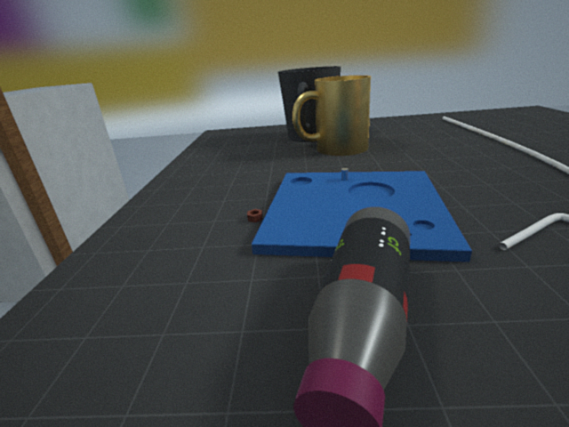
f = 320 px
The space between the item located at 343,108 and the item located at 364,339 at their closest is 243 millimeters.
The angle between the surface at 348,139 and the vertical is 0 degrees.
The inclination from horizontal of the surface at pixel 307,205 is 0 degrees.
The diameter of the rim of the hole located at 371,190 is 43 millimeters.
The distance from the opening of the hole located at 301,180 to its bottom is 5 millimeters.
